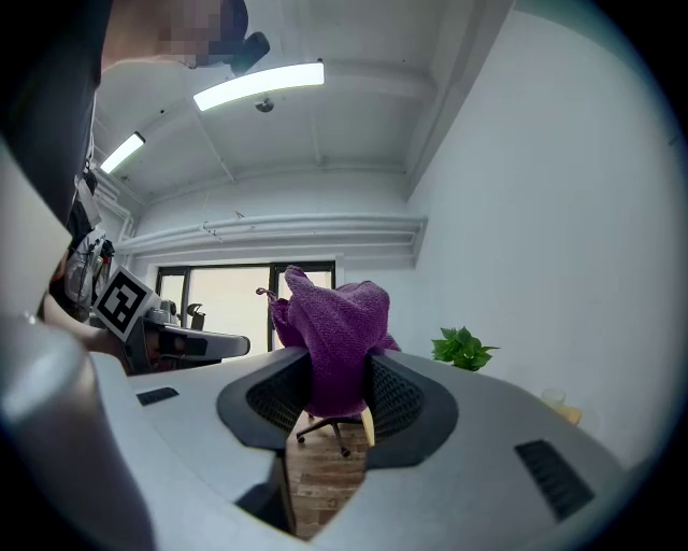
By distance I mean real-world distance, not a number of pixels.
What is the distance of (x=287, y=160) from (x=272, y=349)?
9.327ft

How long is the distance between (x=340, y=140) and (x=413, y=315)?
2613 mm

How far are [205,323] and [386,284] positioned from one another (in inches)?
112.08

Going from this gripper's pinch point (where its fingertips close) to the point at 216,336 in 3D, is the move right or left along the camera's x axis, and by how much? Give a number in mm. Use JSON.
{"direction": "left", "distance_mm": 135}

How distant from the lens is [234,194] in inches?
85.04

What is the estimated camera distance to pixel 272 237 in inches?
80.61

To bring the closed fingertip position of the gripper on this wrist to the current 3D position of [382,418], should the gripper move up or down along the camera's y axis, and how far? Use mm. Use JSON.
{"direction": "down", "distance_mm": 35}

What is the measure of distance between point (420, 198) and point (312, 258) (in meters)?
1.612

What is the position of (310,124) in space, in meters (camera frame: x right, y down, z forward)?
(-0.396, -1.918, 1.691)

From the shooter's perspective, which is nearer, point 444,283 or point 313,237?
point 444,283

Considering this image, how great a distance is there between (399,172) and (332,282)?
6.741 ft

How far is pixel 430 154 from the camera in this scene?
1603 millimetres

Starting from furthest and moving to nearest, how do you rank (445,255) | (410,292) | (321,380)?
1. (410,292)
2. (445,255)
3. (321,380)

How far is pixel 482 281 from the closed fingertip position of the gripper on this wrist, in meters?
1.324

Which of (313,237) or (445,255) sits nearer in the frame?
(445,255)

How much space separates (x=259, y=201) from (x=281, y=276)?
113.8cm

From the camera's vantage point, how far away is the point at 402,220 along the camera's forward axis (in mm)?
1681

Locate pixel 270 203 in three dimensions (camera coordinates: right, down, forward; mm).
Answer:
(-989, -939, 2105)

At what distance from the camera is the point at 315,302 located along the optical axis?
99 millimetres

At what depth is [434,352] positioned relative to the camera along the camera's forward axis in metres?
0.611

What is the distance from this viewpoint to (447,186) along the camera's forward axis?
4.051 feet

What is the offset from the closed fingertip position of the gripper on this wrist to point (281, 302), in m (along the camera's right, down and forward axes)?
(-0.037, -0.029, 0.010)

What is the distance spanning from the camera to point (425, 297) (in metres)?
1.806

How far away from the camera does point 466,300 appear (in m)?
1.121

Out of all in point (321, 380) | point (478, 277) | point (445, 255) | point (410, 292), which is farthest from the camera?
point (410, 292)

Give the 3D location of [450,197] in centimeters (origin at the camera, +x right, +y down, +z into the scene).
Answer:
(99.0, -65.2, 122.0)
